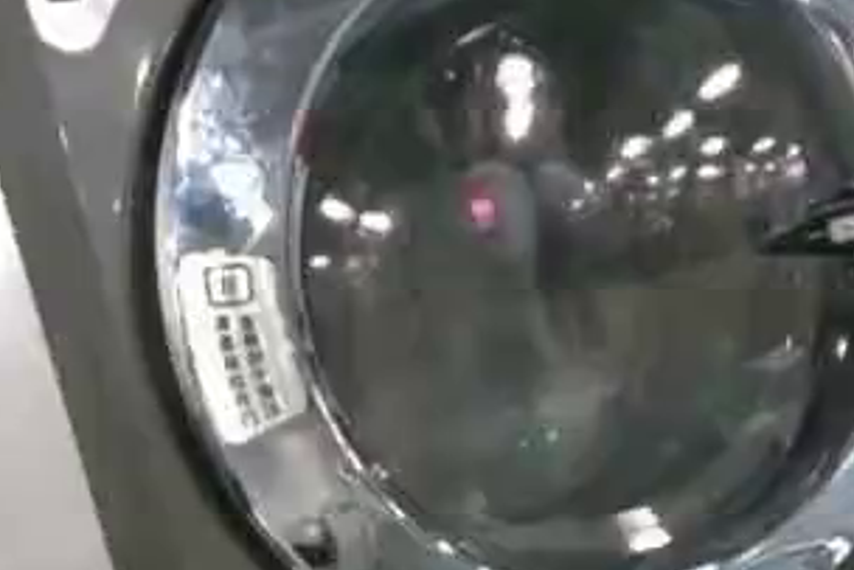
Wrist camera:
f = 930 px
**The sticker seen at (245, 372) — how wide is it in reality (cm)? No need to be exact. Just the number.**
5

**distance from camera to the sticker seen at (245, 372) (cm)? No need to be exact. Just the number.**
53

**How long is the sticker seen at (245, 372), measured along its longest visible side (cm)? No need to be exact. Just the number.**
10

